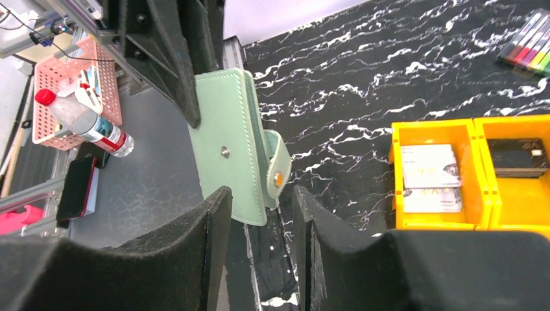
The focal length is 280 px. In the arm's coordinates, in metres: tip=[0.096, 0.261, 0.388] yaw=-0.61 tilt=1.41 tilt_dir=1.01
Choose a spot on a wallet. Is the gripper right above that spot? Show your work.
Wallet: pixel (241, 152)
Where the gripper would land: (331, 278)
Error right in the image ≈ -0.018 m
Error up in the image ≈ 0.035 m
Image right, in the arm's axes = (cos(yaw), sin(yaw)) = (cos(-0.61), sin(-0.61)) = (0.820, -0.573)
Image up, in the arm's axes = (-sin(yaw), cos(yaw)) = (0.573, 0.820)
Move = error right × image right + error up × image up = -0.018 × (0.820, -0.573) + 0.035 × (0.573, 0.820) = (0.005, 0.039) m
Target = tip + move = (0.096, 0.261) + (0.005, 0.039) = (0.101, 0.300) m
Length of the move = √(0.005² + 0.039²) = 0.039 m
Lined up (within 0.02 m)? 0.039 ≥ 0.02, so no
